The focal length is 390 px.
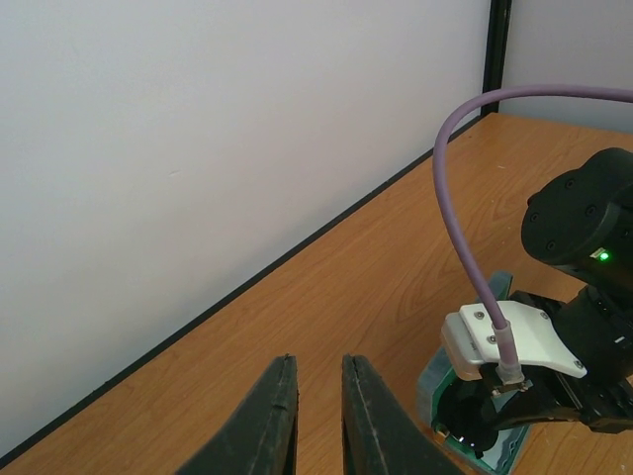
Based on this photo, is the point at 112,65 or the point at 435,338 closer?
the point at 112,65

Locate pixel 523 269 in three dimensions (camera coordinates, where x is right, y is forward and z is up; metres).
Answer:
(0.268, 0.489, -0.039)

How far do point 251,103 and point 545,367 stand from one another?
1.337 ft

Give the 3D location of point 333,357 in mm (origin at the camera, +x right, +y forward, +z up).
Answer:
(23, 439, -135)

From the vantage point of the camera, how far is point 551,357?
24.1 cm

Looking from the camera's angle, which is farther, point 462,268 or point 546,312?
point 462,268

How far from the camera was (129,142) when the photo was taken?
1.299 ft

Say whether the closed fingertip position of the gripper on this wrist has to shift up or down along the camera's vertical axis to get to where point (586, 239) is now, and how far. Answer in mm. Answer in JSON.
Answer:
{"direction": "up", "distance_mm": 34}

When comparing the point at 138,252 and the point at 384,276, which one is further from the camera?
the point at 384,276

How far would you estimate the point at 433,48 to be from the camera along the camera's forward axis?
27.00 inches

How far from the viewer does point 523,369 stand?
258 millimetres

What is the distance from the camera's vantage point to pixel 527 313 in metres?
0.266

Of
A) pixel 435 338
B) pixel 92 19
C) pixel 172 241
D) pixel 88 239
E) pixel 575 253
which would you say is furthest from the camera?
pixel 172 241

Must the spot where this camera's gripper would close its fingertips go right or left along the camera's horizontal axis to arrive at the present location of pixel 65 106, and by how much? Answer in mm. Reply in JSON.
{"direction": "left", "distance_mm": 226}

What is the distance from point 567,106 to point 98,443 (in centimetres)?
96.3

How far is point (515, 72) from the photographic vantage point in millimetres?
817

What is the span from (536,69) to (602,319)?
0.730 meters

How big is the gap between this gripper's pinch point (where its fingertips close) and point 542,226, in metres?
0.192

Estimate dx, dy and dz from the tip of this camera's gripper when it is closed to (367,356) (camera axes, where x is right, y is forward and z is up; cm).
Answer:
(5.9, 33.7, -9.7)

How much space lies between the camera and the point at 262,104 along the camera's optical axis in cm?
48.8

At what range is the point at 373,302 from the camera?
1.612 feet

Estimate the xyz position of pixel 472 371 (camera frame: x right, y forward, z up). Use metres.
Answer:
(0.103, 0.248, -0.086)

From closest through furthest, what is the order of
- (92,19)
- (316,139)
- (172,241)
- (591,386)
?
1. (591,386)
2. (92,19)
3. (172,241)
4. (316,139)

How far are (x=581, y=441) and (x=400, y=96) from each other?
0.546 m

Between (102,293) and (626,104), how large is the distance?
2.993ft

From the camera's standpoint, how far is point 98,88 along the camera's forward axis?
0.360 metres

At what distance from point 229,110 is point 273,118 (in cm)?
6.6
